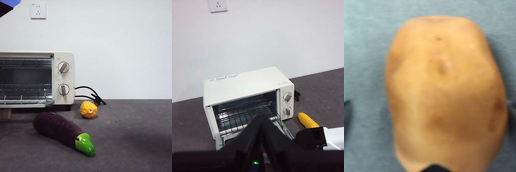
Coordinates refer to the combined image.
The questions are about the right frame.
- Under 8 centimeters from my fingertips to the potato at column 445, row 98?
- Yes.
